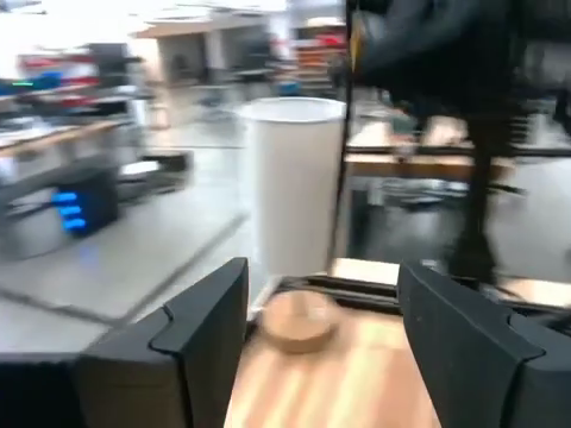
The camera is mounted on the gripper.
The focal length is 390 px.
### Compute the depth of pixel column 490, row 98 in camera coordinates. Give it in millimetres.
214 millimetres

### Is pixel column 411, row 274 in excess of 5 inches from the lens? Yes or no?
no

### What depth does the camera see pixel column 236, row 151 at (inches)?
216.6 inches

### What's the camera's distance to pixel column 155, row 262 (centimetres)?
285.6 centimetres

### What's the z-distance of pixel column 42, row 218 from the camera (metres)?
3.677 metres

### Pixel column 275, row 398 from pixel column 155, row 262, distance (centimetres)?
245.1 centimetres

